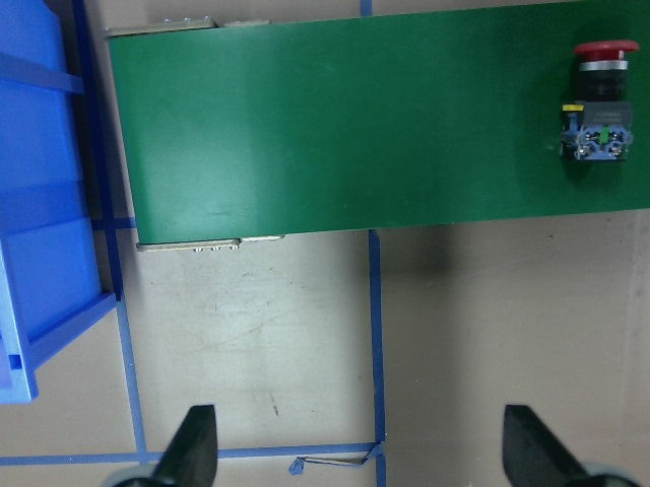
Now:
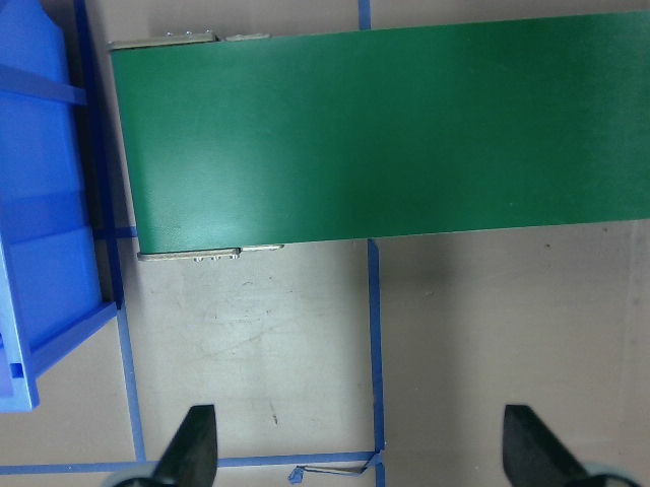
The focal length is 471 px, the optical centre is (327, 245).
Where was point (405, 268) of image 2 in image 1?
[406, 259]
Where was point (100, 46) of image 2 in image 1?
[97, 33]
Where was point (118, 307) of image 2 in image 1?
[117, 299]
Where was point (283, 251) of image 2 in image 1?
[284, 241]
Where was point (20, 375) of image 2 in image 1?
[19, 367]
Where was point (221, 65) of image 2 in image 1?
[220, 52]
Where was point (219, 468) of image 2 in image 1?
[221, 461]
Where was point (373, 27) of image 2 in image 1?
[374, 14]
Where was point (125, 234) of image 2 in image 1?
[124, 225]
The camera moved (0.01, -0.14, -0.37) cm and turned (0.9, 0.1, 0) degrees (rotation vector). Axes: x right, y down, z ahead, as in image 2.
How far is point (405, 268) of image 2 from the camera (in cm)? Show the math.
In image 1: (406, 259)
Lens distortion: small
With the camera's turn undone = (406, 259) rotated by (-0.9, -0.1, 0) degrees = (405, 266)
Disparity in y = 266 - 268 = -2 px, too small to triangulate
Depth ≈ 43.9 cm
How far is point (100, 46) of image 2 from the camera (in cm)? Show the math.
In image 1: (97, 33)
Lens distortion: small
With the camera's turn undone = (97, 33) rotated by (-0.9, -0.1, 0) degrees = (98, 42)
Disparity in y = 42 - 46 = -4 px, too small to triangulate
Depth ≈ 40.3 cm
